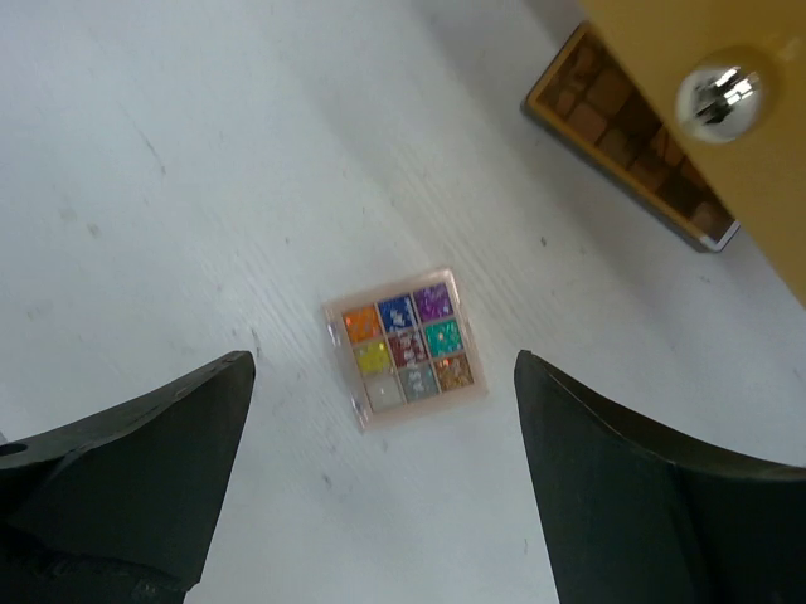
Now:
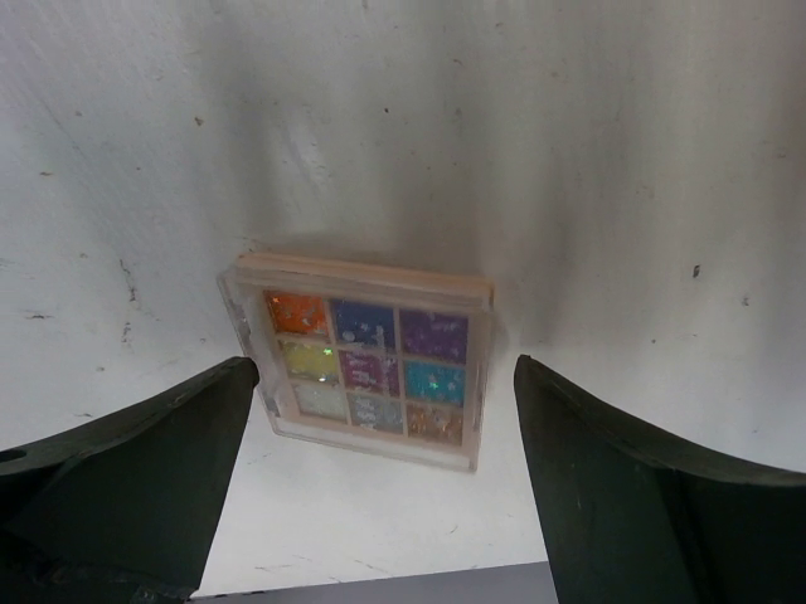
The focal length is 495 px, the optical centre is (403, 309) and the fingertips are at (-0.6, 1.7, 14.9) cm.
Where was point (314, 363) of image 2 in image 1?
[375, 360]
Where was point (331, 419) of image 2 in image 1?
[394, 407]
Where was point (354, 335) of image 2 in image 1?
[393, 323]
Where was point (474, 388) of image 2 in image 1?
[463, 327]
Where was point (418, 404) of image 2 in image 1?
[440, 360]
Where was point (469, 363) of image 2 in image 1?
[455, 311]
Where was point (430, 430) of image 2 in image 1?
[452, 382]
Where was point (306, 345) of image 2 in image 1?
[369, 346]
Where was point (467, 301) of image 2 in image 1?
[440, 272]
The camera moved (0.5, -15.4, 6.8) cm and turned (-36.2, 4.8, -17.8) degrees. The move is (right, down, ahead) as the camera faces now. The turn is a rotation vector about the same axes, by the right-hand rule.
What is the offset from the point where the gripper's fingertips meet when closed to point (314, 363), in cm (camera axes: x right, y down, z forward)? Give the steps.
Match in image 1: (375, 360)
Lens distortion: small
With the camera's turn undone = (375, 360) rotated by (36.2, -4.8, 17.8) degrees = (363, 3)
Parallax in y = 3 - 363 = -360 px
Pixels from centre = 3 - 309 = -306 px
Depth = (focal length * move down - pixels from centre * move ahead) / parallax = (495 * (-15.4) - (-306) * 6.8) / (-360) = (-7623 - (-2080.8)) / (-360) = -5542.2 / (-360) = 15.4 cm
Right of the camera = (x - centre x) * depth / focal length = (314 - 403) * 15.4 / 495 = -2.8 cm
Down from the camera = (y - centre y) * depth / focal length = (363 - 309) * 15.4 / 495 = 1.7 cm
Offset = (right, down, depth) - fingertips = (-2.8, 1.7, 15.4) - (-0.6, 1.7, 14.9) = (-2.2, 0.0, 0.5) cm
Between the fingers? maybe
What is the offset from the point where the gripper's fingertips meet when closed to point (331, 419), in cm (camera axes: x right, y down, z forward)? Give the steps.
Match in image 1: (394, 407)
Lens distortion: small
With the camera's turn undone = (394, 407) rotated by (36.2, -4.8, 17.8) degrees = (370, 67)
Parallax in y = 67 - 419 = -352 px
Pixels from centre = 67 - 309 = -242 px
Depth = (focal length * move down - pixels from centre * move ahead) / parallax = (495 * (-15.4) - (-242) * 6.8) / (-352) = (-7623 - (-1645.6)) / (-352) = -5977.4 / (-352) = 17.0 cm
Right of the camera = (x - centre x) * depth / focal length = (331 - 403) * 17.0 / 495 = -2.5 cm
Down from the camera = (y - centre y) * depth / focal length = (419 - 309) * 17.0 / 495 = 3.8 cm
Offset = (right, down, depth) - fingertips = (-2.5, 3.8, 17.0) - (-0.6, 1.7, 14.9) = (-1.9, 2.1, 2.1) cm
Between the fingers? no
